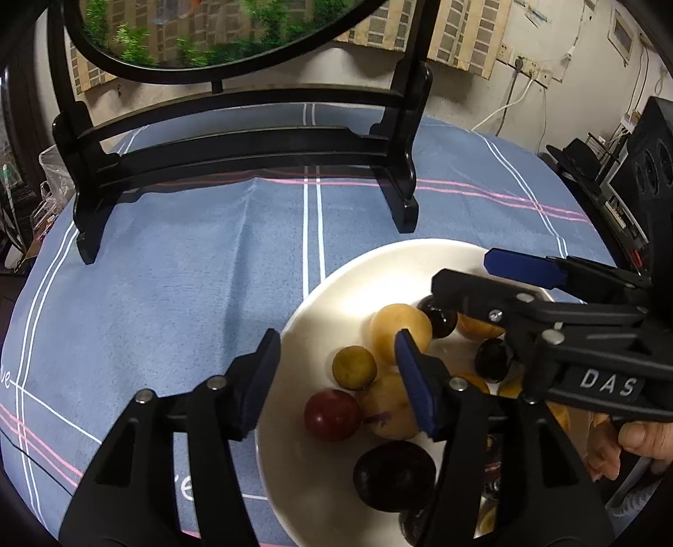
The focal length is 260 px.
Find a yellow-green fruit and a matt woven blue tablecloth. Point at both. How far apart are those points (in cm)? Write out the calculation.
Yellow-green fruit: at (353, 367), depth ≈ 13.0 cm
Matt woven blue tablecloth: at (202, 269), depth ≈ 18.5 cm
Difference across the image ≈ 12.5 cm
Depth difference = 18.5 − 13.0 = 5.5 cm
Total distance = √(difference across the image² + depth difference²) = √(12.5² + 5.5²) = 13.7 cm
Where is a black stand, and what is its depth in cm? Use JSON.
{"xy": [236, 152], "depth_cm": 21.8}
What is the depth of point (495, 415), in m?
0.060
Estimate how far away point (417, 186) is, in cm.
27.3
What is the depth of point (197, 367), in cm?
14.3
